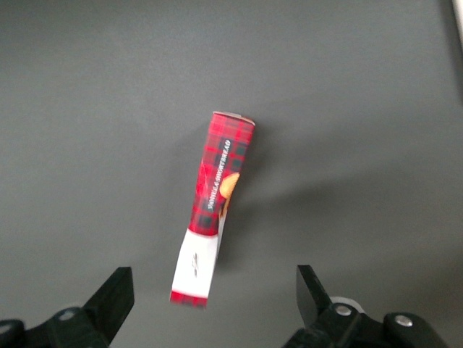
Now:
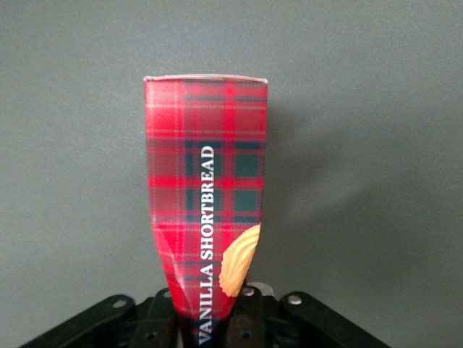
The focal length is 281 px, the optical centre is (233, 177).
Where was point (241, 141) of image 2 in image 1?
[239, 142]
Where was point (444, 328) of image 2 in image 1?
[327, 247]
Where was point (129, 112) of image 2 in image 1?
[176, 112]
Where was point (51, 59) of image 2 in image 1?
[136, 78]
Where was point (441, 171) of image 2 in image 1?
[334, 165]
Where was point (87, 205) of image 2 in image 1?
[144, 161]
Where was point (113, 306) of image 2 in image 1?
on the gripper
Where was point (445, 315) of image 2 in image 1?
[328, 240]
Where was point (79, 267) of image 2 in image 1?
[133, 195]
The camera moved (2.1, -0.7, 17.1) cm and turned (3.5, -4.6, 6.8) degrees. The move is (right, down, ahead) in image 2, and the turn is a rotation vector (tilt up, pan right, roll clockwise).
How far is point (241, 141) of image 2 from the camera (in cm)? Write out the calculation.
Match in image 1: (239, 142)
Lens distortion: small
With the camera's turn undone = (239, 142) rotated by (-3.5, 4.6, -6.8) degrees = (258, 157)
Parallax in x = 258 - 241 = 17 px
Pixels from centre = 258 - 233 = 25 px
Depth = (focal length · move right - pixels from centre · move ahead) / parallax = (281 · 2.1 - 25 · 17.1) / 17 = (590.1 - 427.5) / 17 = 162.6 / 17 = 9.6 cm
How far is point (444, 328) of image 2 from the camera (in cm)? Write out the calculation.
Match in image 1: (327, 247)
Lens distortion: small
With the camera's turn undone = (327, 247) rotated by (-3.5, 4.6, -6.8) degrees = (364, 254)
Parallax in x = 364 - 444 = -80 px
Pixels from centre = 364 - 233 = 131 px
Depth = (focal length · move right - pixels from centre · move ahead) / parallax = (281 · 2.1 - 131 · 17.1) / (-80) = (590.1 - 2240.1) / (-80) = -1650 / (-80) = 20.6 cm
